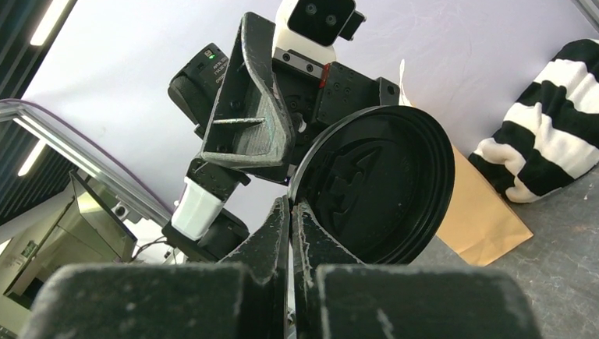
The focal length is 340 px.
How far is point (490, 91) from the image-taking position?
2.569 feet

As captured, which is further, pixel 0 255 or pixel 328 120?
pixel 0 255

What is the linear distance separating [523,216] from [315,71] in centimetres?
53.0

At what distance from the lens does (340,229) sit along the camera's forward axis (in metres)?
0.181

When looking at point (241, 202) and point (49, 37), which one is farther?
point (49, 37)

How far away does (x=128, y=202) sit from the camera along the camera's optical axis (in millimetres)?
840

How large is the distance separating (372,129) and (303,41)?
0.426 feet

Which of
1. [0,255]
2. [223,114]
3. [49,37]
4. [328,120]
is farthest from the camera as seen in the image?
[0,255]

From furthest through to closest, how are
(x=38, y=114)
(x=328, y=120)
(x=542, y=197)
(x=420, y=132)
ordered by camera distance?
(x=38, y=114)
(x=542, y=197)
(x=328, y=120)
(x=420, y=132)

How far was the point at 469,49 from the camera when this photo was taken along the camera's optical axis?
2.466ft

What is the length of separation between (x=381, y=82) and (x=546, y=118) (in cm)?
50.8

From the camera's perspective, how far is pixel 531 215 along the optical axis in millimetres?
578

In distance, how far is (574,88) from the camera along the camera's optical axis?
61.9 cm

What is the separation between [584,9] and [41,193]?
563.1 cm

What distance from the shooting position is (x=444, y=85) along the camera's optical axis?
0.780 metres

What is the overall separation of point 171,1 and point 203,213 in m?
0.514

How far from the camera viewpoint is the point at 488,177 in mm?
696

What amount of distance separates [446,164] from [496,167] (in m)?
0.584

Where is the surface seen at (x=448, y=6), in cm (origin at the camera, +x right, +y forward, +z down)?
(32.3, 72.3, -35.2)

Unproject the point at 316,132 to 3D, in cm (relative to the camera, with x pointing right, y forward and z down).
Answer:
(1.3, 26.2, -2.9)

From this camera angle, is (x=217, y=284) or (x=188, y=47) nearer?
(x=217, y=284)

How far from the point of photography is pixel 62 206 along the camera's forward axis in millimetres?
4709

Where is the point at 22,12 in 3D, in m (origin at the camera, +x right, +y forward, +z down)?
(-1.797, 2.135, -1.022)
